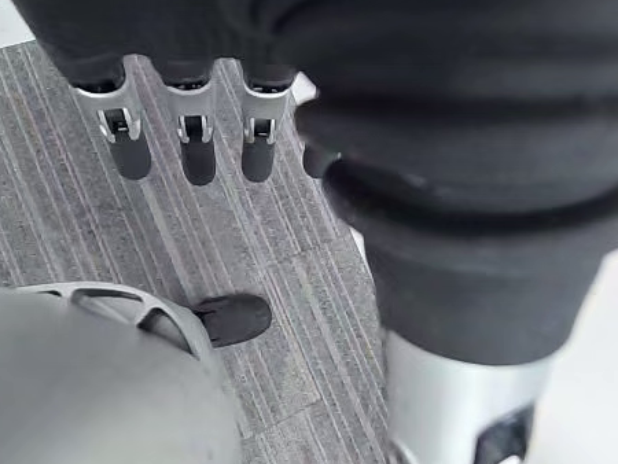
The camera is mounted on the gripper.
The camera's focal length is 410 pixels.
Estimate, in the real 3D scene, the distance from point [350, 419] to point [6, 455]. I need it in m. -> 0.567 metres
Looking at this photo, what's the depth of point [69, 114] in m? -> 0.510 metres
Which is at a greater distance from the camera, point [6, 455] or point [350, 419]? -> Point [350, 419]
Checking: how far is point [304, 326] from my camera right now in m? -> 0.586 metres
